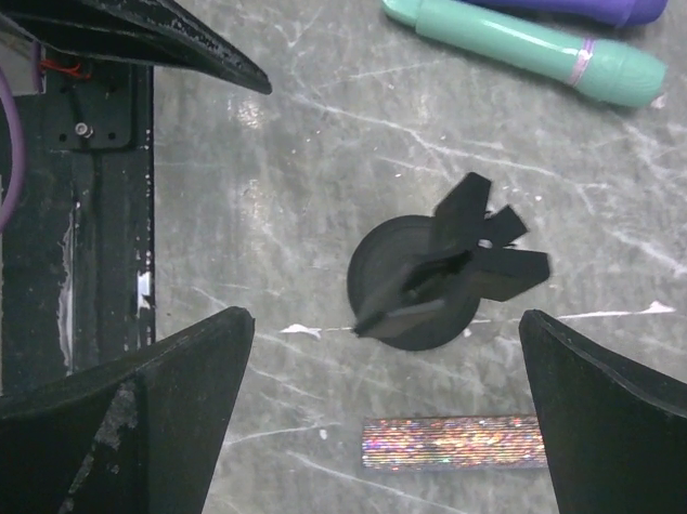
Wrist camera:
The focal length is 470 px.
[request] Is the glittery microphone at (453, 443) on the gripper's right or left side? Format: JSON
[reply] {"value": "right"}
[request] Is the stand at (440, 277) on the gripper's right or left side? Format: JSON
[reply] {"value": "right"}
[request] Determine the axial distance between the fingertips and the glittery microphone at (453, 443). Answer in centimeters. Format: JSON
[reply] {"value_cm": 3.7}
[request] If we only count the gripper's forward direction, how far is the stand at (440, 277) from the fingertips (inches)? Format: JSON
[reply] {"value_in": 0.8}
